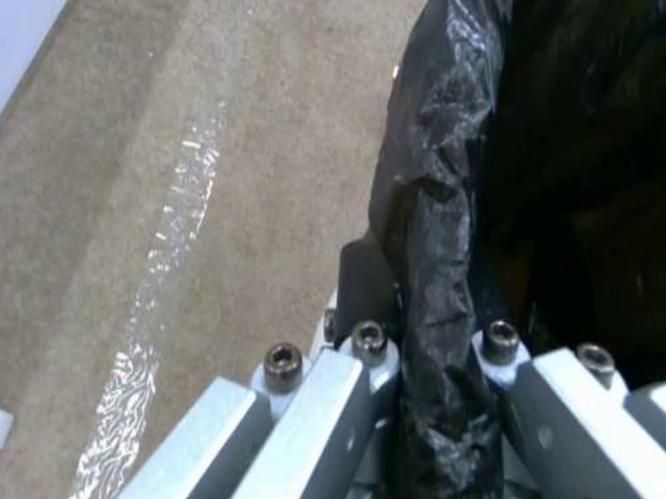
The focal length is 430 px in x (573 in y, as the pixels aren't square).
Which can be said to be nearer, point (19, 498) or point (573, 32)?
point (573, 32)

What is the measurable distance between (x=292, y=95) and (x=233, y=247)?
20.0 centimetres

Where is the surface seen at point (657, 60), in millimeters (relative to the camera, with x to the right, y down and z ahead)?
(116, -51, 144)

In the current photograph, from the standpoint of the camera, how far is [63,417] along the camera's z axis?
0.455 metres

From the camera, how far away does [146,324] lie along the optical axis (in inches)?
19.52

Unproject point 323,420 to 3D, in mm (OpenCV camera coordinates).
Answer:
(-1, 23, 79)

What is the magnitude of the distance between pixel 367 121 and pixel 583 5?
1.642ft

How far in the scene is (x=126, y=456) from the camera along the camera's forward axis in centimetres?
44.9

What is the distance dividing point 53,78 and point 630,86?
0.663 metres

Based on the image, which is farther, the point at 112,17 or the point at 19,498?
the point at 112,17

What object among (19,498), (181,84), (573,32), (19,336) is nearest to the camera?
(573,32)

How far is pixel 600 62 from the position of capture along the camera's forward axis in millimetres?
148

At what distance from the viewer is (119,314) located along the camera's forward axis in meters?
0.497

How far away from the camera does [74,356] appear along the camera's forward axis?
0.477 meters

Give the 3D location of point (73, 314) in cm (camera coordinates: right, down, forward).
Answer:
(-27.9, 5.3, 49.2)

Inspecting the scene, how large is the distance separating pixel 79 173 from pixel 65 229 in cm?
5.8

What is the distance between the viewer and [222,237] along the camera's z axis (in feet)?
1.780

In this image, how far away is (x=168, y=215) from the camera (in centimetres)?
54.5

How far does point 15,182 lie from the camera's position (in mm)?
537

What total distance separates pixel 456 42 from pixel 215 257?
0.458m

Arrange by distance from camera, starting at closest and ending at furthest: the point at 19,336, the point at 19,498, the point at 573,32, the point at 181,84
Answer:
the point at 573,32 → the point at 19,498 → the point at 19,336 → the point at 181,84

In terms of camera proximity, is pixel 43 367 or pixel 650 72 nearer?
pixel 650 72

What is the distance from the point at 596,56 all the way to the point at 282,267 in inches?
16.77
